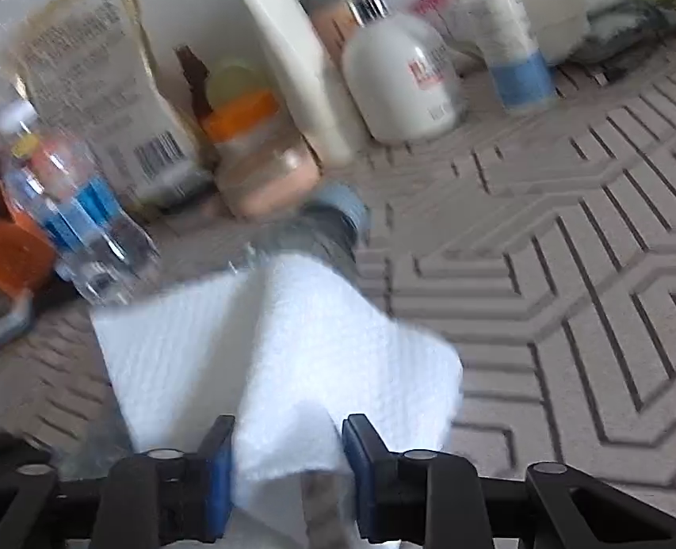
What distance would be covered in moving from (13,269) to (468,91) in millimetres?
406

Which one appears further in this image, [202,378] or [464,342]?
[464,342]

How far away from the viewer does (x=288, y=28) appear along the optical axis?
15.11 inches

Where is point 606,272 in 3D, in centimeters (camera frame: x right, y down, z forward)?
(10.2, -0.2, 20.7)

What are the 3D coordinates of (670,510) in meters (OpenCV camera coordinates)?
(0.085, 0.058, 0.124)

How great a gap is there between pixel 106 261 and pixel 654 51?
41.3 centimetres

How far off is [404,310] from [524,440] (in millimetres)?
93

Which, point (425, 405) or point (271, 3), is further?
point (271, 3)

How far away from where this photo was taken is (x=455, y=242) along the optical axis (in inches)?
10.75

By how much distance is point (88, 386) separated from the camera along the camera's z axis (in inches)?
12.63

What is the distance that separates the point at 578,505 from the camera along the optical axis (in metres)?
0.081

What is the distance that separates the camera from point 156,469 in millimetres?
87

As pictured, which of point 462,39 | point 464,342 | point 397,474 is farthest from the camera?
point 462,39

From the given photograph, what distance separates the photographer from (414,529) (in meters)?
0.096

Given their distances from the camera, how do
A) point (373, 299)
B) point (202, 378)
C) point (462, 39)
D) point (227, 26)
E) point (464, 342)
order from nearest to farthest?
point (202, 378)
point (464, 342)
point (373, 299)
point (462, 39)
point (227, 26)

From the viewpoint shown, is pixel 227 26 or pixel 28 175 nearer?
pixel 28 175

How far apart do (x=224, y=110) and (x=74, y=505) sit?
1.405 feet

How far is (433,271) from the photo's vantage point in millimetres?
261

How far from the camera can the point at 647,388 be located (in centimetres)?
15.8

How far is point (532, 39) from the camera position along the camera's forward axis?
1.090 ft

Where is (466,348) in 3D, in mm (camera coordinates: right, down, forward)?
(47, 27, 211)

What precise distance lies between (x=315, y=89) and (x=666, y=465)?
1.101ft

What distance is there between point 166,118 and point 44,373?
22.5 centimetres
